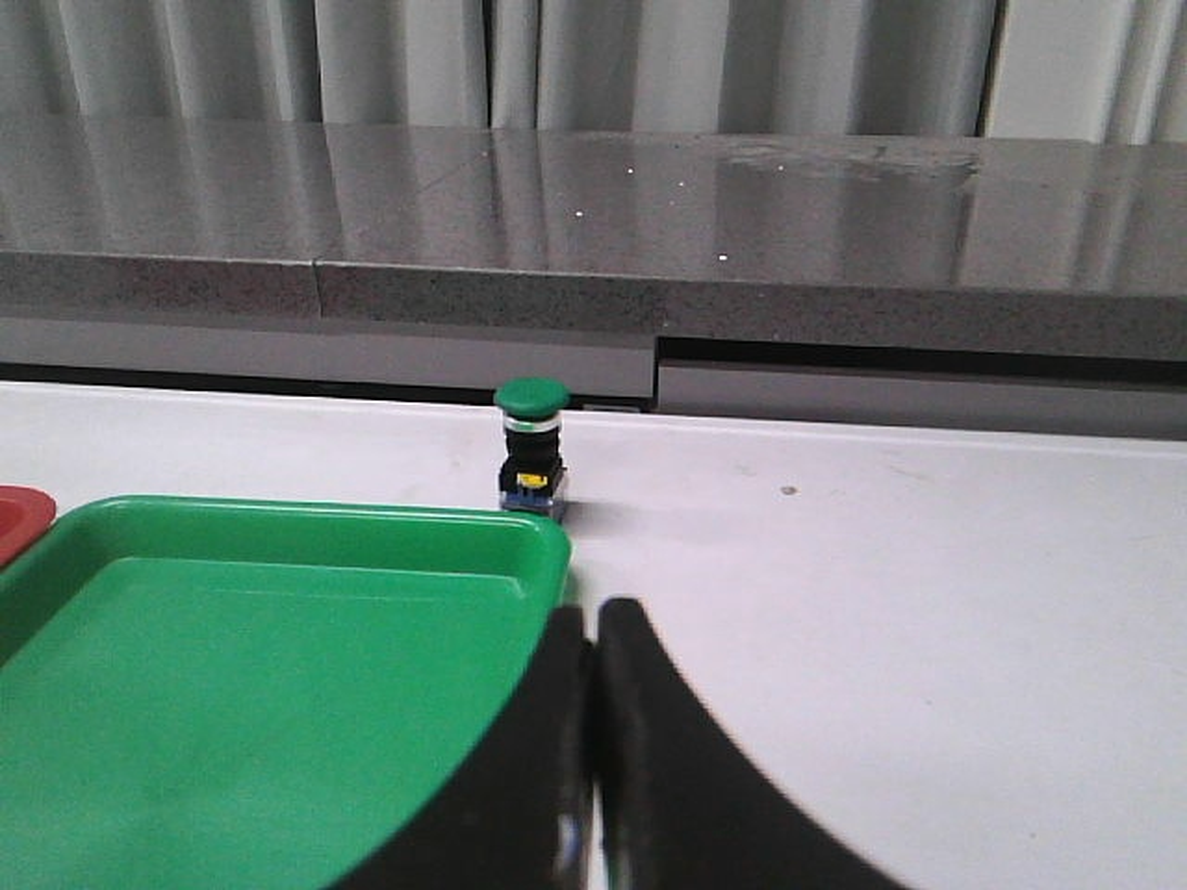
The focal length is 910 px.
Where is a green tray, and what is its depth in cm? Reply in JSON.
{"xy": [245, 685], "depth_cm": 37.5}
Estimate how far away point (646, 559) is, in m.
0.457
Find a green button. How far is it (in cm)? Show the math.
Pixel: (525, 397)
Edge pixels: (496, 399), (568, 399)
Span in the image = 568 - 496 = 72 px
Real span ≈ 3.6 cm
Distance = focal length · real span / span in the image = 910 · 3.6 / 72 = 45.5 cm
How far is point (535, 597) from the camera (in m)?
0.408
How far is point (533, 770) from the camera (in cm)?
7.7
